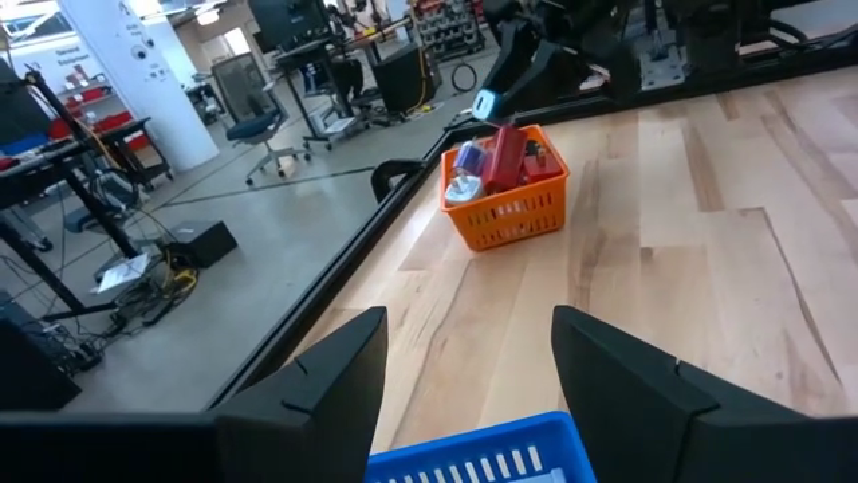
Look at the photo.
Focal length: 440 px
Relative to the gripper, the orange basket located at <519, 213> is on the right.
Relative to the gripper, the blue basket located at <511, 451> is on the right.
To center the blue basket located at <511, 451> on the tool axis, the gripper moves 2.3 centimeters to the right and 9.1 centimeters down.
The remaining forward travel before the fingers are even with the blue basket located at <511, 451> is 4.8 centimeters.
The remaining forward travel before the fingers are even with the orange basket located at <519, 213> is 27.2 centimeters.
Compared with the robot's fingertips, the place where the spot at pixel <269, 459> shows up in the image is lower.
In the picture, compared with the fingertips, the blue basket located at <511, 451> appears lower.
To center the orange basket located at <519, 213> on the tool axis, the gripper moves 6.5 centimeters to the right and 4.9 centimeters down.
